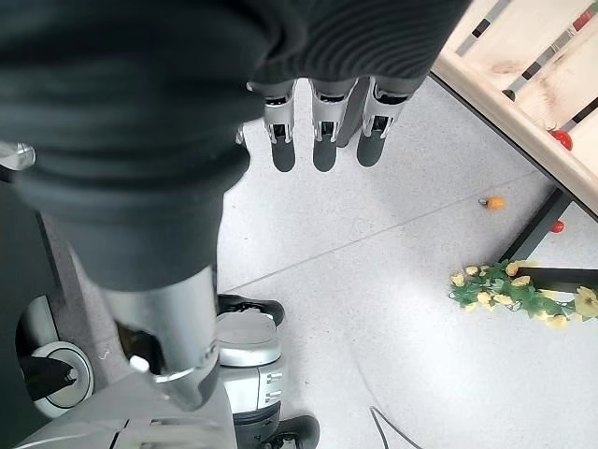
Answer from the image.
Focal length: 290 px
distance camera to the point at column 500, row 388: 63 centimeters
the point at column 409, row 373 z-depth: 63 centimeters
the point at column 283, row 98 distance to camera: 14 centimeters
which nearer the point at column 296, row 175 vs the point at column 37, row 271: the point at column 37, row 271
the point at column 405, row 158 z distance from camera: 69 centimeters
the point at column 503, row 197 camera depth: 68 centimeters
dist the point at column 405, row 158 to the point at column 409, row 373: 48 centimeters
